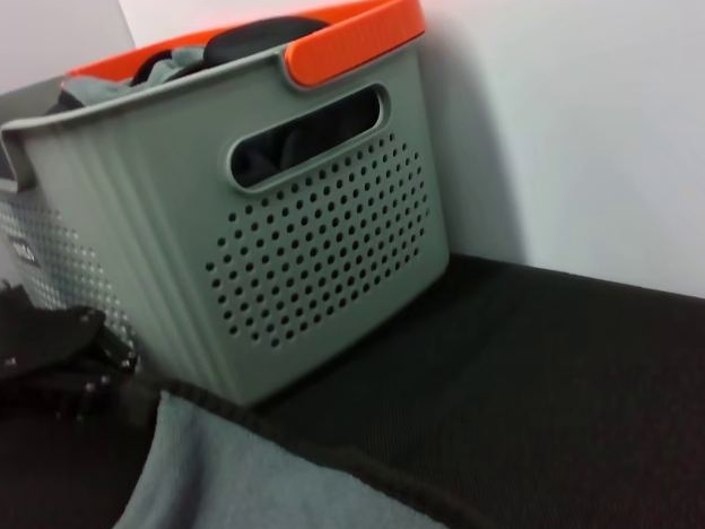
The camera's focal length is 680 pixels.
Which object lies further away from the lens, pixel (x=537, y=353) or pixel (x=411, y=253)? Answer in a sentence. Pixel (x=411, y=253) is the farther one.
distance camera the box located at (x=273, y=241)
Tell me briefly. About 37.4 cm.
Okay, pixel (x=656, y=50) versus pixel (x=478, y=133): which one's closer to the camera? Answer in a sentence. I'd say pixel (x=656, y=50).
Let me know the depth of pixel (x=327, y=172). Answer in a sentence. It's about 38.2 cm away.
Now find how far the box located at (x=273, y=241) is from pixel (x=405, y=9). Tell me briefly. Looks like 14.9 cm.
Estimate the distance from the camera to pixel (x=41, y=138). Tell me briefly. Roughly 32.8 cm.
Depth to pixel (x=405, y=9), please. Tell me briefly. Approximately 38.5 cm.
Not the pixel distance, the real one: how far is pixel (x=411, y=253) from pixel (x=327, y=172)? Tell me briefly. Looks like 9.6 cm.
